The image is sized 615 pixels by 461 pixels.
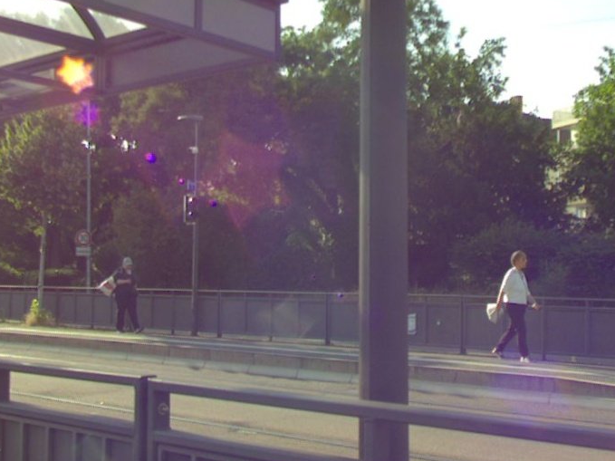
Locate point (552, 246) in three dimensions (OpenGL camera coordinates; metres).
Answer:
(7.33, -0.49, -27.56)

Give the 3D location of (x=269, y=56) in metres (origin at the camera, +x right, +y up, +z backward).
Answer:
(-0.19, 0.83, -4.42)

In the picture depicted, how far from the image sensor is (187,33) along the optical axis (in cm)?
486

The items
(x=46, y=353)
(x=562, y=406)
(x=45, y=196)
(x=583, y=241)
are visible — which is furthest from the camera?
(x=583, y=241)

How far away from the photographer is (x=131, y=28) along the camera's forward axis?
510 centimetres

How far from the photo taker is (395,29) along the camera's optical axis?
195 cm

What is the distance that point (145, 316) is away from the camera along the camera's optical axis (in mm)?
20103

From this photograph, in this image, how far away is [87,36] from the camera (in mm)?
5208

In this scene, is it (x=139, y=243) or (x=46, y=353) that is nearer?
(x=46, y=353)

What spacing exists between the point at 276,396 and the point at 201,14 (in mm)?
8264

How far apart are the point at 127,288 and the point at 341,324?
544cm

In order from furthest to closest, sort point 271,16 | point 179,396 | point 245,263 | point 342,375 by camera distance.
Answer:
1. point 245,263
2. point 342,375
3. point 179,396
4. point 271,16

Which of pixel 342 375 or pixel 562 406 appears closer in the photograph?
pixel 562 406

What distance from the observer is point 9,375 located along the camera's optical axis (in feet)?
45.6

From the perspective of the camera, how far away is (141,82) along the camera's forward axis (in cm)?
503

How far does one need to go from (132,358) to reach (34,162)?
24.8 feet

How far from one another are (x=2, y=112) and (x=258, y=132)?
23.3 meters

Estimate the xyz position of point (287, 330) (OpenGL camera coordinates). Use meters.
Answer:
(-0.40, -1.88, -17.46)

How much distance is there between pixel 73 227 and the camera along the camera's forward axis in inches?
1508

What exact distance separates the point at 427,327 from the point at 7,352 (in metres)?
8.64

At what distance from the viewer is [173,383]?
43.0 ft

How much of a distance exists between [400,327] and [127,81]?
11.3 m

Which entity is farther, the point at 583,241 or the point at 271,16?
the point at 583,241
